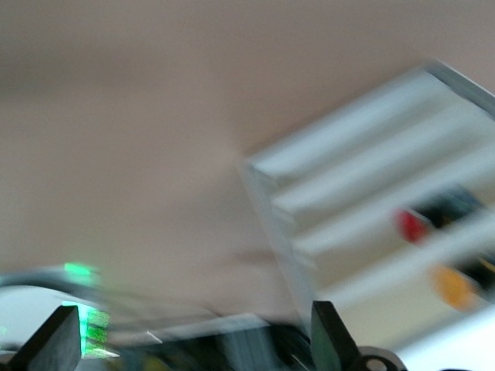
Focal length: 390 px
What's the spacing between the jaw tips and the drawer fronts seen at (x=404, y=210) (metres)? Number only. 0.322
